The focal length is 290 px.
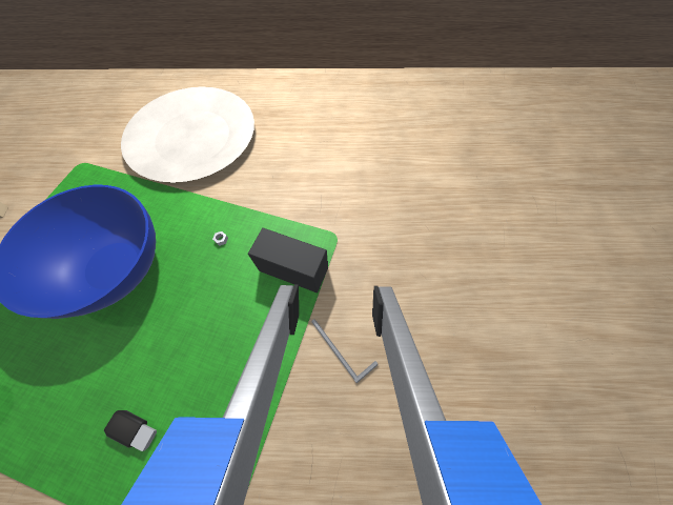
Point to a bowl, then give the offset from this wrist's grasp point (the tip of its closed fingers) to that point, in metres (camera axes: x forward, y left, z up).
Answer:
(76, 253), offset (0.233, 0.343, 0.024)

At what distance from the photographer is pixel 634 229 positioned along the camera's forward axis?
40.6cm

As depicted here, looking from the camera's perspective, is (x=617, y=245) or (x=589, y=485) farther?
(x=617, y=245)

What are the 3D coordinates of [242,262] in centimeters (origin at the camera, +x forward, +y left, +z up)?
(38.8, 12.5, -1.3)

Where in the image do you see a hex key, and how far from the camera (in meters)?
(341, 357), 0.333 meters

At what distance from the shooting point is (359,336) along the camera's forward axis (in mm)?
347

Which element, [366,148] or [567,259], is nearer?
[567,259]

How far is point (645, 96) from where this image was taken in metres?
0.521

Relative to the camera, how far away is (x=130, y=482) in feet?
0.944

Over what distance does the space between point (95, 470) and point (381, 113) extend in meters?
0.602

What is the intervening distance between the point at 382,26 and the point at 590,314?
7.111 ft

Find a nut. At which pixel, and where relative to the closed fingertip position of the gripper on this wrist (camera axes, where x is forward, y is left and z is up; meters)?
(221, 241), offset (0.241, 0.155, 0.039)

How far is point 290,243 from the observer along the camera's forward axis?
336 millimetres

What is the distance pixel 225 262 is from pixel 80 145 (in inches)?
13.66

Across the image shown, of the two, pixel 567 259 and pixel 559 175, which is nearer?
pixel 567 259

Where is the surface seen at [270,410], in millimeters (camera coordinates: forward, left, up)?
(313, 71, -170)

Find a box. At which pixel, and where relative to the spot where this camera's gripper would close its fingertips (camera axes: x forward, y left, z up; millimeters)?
[289,259], offset (177, 52, 17)

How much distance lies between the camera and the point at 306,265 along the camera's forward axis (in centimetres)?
32.4

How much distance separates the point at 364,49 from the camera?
178.2 centimetres

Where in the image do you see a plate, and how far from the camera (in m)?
[187,134], 0.483 m

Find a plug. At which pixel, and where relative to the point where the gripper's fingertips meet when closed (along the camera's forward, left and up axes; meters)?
[129,430], offset (0.146, 0.210, -0.157)

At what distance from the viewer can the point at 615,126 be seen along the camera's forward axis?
490 mm

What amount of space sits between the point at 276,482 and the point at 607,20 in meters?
2.989
